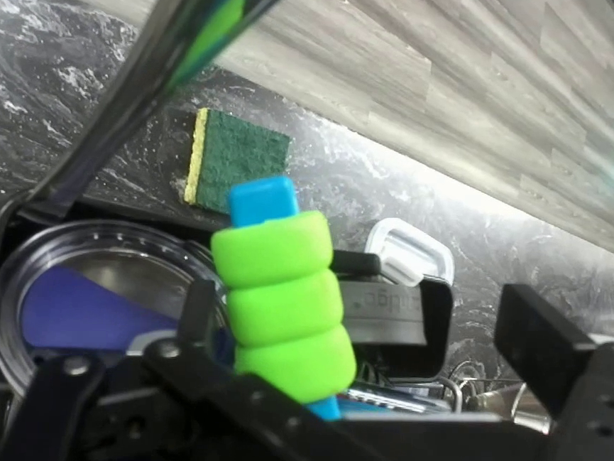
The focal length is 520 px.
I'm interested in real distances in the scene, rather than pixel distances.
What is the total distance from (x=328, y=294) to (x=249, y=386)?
66mm

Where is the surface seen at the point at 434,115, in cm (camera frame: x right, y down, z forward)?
(57.2, -52.2, 242.9)

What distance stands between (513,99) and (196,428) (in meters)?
3.243

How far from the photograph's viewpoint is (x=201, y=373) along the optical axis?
10.3 centimetres

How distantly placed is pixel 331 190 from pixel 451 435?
401 millimetres

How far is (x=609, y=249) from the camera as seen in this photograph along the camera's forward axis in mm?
4405

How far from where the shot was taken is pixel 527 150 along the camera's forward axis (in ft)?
10.506

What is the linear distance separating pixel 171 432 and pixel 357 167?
1.387 ft

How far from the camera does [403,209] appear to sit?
22.63 inches

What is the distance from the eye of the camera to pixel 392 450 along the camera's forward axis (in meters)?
0.084

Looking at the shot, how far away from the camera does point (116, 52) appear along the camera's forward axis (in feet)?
1.084

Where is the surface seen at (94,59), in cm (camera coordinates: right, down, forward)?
(-13.4, -10.8, 32.0)

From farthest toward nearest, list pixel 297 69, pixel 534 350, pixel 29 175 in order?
pixel 297 69
pixel 29 175
pixel 534 350

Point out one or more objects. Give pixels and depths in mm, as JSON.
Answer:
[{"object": "green-sleeved handle", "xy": [286, 302], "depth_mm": 153}]

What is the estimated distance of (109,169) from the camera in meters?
0.329

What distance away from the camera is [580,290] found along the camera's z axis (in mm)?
967

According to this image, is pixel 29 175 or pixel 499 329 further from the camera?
pixel 29 175

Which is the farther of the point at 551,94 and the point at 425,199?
the point at 551,94
